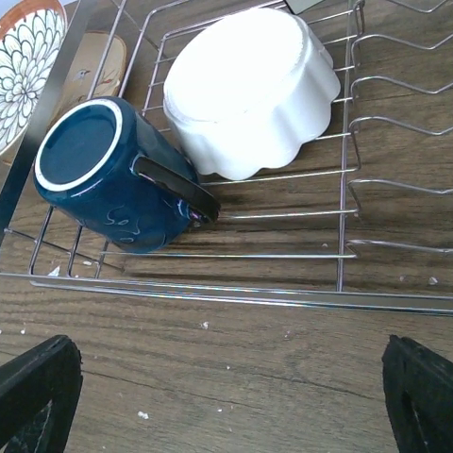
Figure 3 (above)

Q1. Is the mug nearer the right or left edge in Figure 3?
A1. left

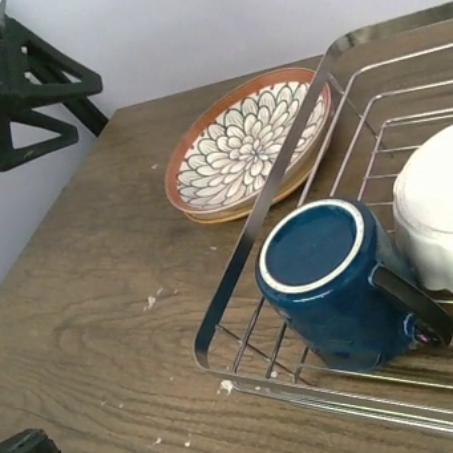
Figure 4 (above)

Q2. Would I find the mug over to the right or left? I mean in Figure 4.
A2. right

